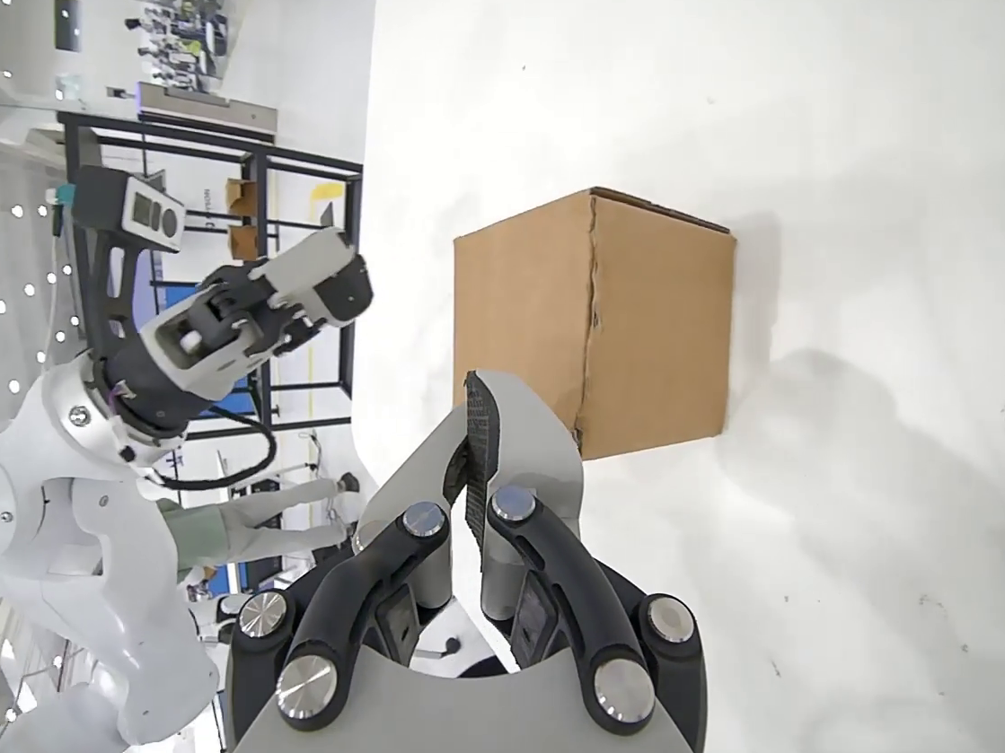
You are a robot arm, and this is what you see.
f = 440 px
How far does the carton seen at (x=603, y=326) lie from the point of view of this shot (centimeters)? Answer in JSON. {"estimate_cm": 13.4}
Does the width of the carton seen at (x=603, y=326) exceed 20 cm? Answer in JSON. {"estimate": false}
